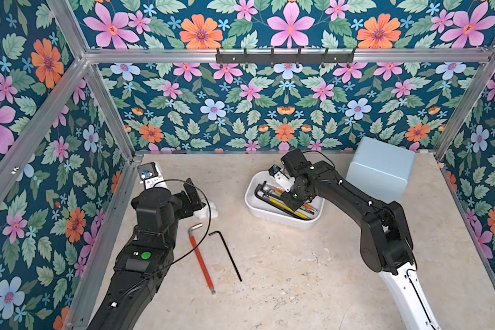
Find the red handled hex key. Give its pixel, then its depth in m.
(192, 238), 1.000 m
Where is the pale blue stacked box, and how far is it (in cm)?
(385, 170), 95.7 cm
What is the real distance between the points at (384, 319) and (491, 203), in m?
0.505
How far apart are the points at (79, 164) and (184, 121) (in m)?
0.365
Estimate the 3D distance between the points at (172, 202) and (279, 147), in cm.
72.1
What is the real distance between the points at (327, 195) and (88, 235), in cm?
75.9
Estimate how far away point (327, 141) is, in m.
1.230
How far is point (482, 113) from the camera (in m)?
1.028
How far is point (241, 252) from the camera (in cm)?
96.9
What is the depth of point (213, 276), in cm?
92.9
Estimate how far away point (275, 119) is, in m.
1.154
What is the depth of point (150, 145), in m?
1.241
